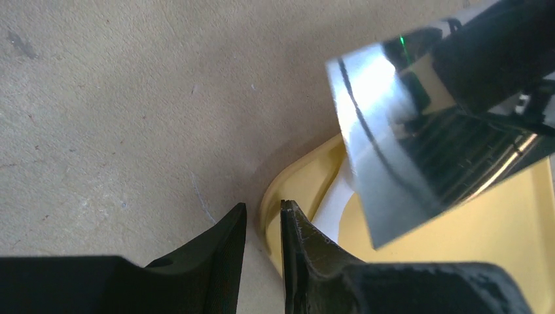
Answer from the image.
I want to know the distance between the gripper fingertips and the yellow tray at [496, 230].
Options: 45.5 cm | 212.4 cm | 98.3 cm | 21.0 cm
21.0 cm
